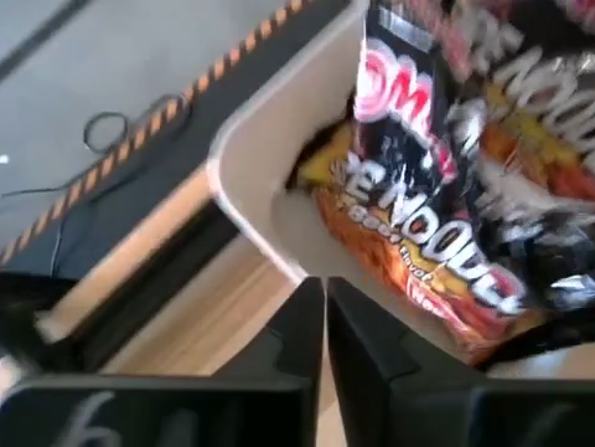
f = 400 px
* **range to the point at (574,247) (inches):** 4.8
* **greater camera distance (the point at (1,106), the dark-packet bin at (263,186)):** point at (1,106)
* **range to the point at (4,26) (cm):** 133.4
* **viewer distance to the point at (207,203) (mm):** 211
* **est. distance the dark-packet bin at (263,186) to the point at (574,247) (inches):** 4.1
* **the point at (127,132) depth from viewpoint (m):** 1.179
